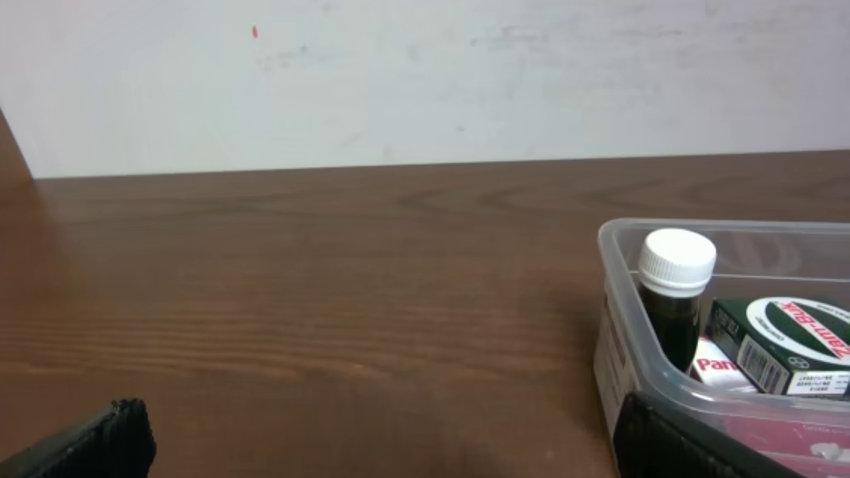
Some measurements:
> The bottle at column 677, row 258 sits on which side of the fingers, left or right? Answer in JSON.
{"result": "right"}
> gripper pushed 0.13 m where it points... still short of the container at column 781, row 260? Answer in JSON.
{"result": true}
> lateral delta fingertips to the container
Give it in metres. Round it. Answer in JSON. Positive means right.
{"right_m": 0.23}
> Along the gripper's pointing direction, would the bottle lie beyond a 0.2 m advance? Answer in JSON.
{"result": false}
